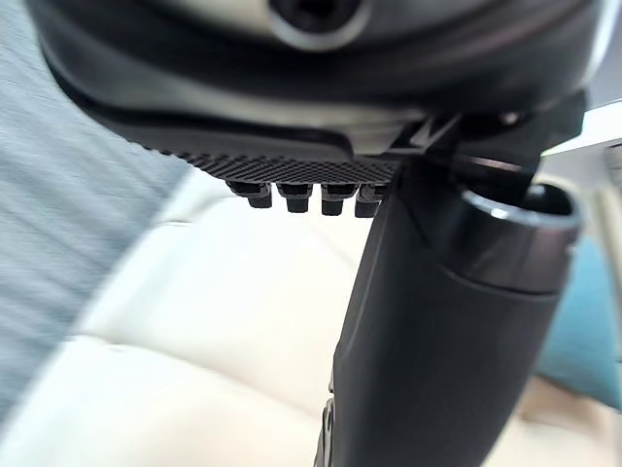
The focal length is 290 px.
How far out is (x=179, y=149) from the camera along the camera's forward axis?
61 mm

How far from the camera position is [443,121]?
0.158 feet

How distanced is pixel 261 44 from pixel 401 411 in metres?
0.072

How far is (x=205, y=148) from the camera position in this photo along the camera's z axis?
6.0cm

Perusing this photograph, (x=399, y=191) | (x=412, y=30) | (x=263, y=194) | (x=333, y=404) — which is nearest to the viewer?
(x=412, y=30)

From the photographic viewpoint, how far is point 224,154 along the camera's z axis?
0.064 m

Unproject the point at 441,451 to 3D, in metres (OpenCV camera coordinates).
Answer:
(0.027, 0.045, 0.065)

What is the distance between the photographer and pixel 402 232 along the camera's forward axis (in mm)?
57

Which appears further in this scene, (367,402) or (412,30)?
(367,402)

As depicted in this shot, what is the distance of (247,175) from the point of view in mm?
83

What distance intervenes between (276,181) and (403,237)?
0.050 m

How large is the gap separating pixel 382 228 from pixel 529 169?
28 millimetres

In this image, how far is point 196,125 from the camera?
5.2 centimetres

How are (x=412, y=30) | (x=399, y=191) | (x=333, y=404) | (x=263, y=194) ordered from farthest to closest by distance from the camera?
(x=263, y=194) → (x=333, y=404) → (x=399, y=191) → (x=412, y=30)

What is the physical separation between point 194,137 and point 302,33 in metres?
0.029

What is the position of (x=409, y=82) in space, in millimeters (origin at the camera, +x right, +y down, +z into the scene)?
(13, -24, 43)

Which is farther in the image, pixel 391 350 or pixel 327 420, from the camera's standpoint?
pixel 327 420

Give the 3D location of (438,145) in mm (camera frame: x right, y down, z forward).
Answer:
(21, -19, 52)

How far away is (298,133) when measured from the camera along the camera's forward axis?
5.2 centimetres

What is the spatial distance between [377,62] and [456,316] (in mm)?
43

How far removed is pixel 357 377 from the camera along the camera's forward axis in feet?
0.228

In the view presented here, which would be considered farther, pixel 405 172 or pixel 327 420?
pixel 327 420

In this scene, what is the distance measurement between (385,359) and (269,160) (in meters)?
0.051
